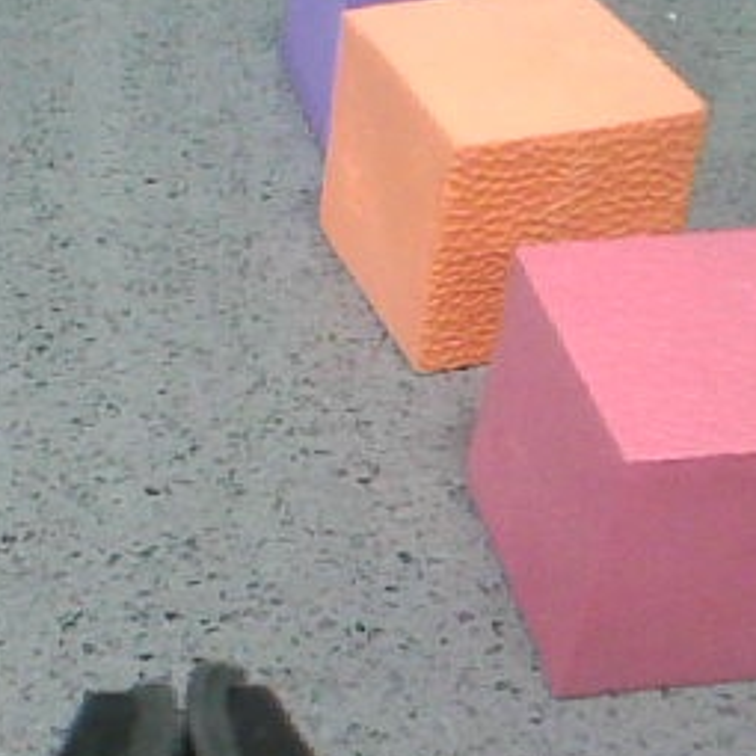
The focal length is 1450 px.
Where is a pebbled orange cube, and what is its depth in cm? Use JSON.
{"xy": [505, 120], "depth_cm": 29.7}
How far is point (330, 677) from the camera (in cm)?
26.6
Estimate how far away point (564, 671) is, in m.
0.26
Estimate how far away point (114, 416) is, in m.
0.32
